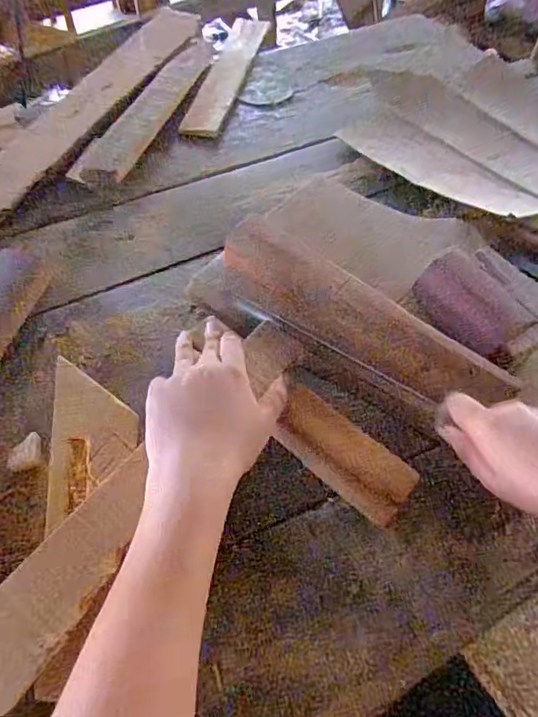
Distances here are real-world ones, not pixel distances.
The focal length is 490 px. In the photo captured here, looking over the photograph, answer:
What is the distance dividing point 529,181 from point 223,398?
0.551 meters

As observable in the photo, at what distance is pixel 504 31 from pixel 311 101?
1481 millimetres

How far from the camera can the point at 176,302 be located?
19.62 inches

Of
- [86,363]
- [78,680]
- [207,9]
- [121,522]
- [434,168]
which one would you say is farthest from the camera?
[207,9]

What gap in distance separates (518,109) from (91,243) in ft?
2.097

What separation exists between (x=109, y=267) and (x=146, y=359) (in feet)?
0.445

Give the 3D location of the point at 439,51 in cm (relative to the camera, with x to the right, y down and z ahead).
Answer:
(30.0, -54.2, 85.9)

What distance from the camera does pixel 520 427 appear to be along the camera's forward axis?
31.2 cm

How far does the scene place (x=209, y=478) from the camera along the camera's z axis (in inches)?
11.63

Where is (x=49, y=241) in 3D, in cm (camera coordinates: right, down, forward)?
(-24.3, -13.0, 54.1)

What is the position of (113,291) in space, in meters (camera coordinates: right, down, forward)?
(-0.162, -0.070, 0.510)

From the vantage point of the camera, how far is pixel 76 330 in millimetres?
474

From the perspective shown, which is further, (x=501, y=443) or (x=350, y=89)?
(x=350, y=89)

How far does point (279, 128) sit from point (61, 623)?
0.649 metres

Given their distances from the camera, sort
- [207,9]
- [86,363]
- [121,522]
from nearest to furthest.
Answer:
[121,522], [86,363], [207,9]

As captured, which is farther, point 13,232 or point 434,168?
point 434,168

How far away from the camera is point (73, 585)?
278 mm

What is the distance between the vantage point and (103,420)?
0.366 meters

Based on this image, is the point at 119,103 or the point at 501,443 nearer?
the point at 501,443

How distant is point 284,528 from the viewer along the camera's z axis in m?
0.382

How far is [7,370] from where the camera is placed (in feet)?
1.431

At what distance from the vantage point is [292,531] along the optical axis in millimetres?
382

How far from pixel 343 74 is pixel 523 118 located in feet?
0.942
